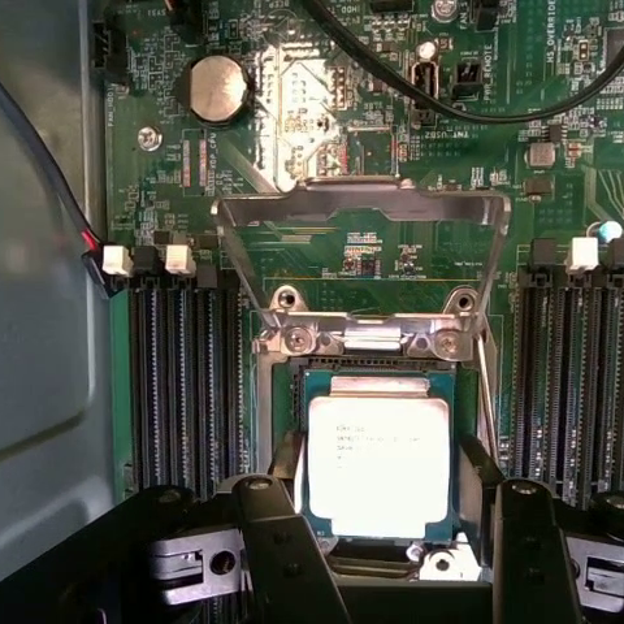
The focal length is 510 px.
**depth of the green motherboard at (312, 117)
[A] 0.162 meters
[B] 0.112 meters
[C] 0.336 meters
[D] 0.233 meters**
A

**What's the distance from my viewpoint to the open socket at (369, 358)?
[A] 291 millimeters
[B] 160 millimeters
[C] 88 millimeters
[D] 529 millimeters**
B

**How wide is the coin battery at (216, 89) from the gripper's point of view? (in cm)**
1.9 centimeters

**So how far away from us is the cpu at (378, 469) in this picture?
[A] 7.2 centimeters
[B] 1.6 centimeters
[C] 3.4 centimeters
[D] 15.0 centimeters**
D

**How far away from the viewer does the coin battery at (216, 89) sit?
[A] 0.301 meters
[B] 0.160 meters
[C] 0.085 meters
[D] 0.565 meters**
B

